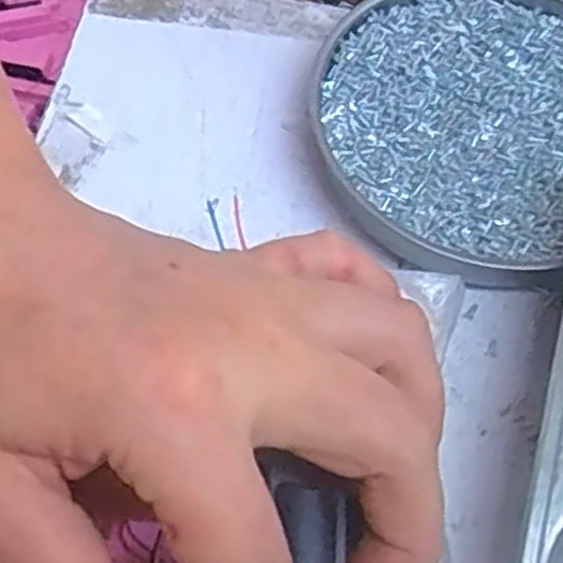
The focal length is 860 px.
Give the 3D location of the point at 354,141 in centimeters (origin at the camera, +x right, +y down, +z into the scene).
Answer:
(2.9, -5.5, 33.6)

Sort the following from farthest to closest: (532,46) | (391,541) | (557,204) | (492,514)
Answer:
(532,46)
(557,204)
(492,514)
(391,541)

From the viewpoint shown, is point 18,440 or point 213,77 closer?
point 18,440

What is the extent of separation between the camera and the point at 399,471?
187 mm

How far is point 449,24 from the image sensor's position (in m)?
0.354

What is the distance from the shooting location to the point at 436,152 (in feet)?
1.087

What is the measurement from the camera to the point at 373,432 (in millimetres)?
186

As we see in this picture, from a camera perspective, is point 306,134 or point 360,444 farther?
point 306,134

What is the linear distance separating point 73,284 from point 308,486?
7.5cm

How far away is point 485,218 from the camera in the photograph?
1.041 feet

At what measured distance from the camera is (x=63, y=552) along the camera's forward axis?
0.610 feet

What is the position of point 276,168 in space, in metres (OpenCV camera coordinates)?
(-0.002, -0.044, 0.335)

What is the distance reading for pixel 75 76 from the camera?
0.350 m

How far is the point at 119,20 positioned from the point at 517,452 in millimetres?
236

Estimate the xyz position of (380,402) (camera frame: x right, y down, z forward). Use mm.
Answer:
(21, 26, 191)

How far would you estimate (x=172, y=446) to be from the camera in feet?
0.558

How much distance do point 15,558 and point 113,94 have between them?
0.693 feet

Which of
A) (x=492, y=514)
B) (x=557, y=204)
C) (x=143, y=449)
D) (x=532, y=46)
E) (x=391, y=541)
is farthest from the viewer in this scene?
(x=532, y=46)

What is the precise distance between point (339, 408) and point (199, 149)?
17.5 centimetres

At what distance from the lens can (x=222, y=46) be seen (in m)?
0.363

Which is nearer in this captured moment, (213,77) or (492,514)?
(492,514)

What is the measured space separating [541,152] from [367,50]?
0.260 feet

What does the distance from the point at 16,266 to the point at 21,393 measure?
0.029 metres
